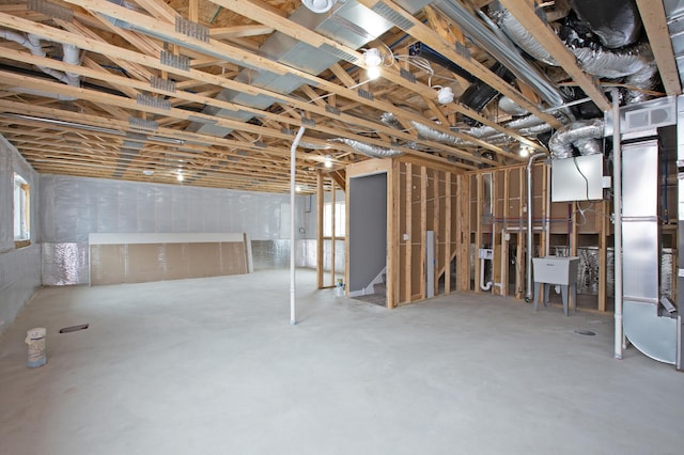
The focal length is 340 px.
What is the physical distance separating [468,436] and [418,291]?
4.05 metres

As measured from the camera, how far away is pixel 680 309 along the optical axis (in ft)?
10.3

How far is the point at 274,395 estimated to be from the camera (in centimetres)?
258

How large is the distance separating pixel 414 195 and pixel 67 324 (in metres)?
5.47

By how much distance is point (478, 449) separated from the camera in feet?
6.45

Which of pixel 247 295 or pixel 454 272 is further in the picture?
pixel 454 272

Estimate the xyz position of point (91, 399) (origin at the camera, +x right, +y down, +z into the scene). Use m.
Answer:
(-1.86, 1.28, 2.52)

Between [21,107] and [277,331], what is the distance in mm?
3673

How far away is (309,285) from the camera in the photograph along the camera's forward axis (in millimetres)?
7578

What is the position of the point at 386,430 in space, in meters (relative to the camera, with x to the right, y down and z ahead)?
(0.28, 1.28, 2.14)

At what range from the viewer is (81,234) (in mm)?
8195

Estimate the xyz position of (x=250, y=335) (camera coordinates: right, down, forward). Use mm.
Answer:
(-1077, 1279, 4008)

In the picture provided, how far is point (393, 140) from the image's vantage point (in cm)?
515

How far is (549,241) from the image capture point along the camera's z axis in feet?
20.0

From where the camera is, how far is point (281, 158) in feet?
21.4

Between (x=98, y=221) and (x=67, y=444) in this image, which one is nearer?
(x=67, y=444)

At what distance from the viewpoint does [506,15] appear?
2.26 m

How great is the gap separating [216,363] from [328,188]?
7634 mm

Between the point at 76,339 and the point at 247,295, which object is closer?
the point at 76,339

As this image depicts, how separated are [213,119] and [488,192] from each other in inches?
207

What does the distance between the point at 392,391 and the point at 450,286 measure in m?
4.86

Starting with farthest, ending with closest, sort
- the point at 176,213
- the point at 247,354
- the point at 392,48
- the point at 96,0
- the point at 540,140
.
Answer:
the point at 176,213, the point at 540,140, the point at 247,354, the point at 392,48, the point at 96,0

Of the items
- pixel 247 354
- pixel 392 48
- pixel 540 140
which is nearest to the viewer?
pixel 392 48
